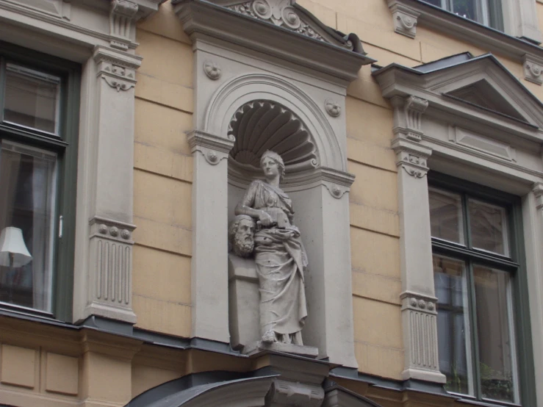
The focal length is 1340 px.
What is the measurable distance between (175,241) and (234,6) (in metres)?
2.47

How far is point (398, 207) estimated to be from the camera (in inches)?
505

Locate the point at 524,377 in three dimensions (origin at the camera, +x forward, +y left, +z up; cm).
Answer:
(1338, -253, -173)

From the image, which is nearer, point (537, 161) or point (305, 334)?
point (305, 334)

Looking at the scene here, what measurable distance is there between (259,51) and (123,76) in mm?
1525

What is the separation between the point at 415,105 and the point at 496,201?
1.56 metres

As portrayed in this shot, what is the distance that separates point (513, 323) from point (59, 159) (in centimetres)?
511

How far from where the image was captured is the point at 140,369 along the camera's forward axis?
34.6 ft

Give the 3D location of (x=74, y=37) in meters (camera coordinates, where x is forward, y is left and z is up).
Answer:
(11.27, 1.65, 1.39)

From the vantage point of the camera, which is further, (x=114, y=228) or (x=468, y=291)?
(x=468, y=291)

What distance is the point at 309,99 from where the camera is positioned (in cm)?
1254

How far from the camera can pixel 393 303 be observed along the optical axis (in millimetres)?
12344

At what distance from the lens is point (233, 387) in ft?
34.2

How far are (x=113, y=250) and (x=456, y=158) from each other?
4224 mm

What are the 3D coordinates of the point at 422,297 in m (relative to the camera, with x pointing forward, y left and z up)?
(12.46, -1.40, -0.88)

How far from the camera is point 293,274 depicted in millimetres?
11562

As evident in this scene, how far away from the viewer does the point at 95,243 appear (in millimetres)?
10641

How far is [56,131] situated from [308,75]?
2647mm

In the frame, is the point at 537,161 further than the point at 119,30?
Yes

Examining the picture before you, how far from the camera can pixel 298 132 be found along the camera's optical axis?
40.9ft

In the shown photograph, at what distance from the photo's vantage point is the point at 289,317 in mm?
11391
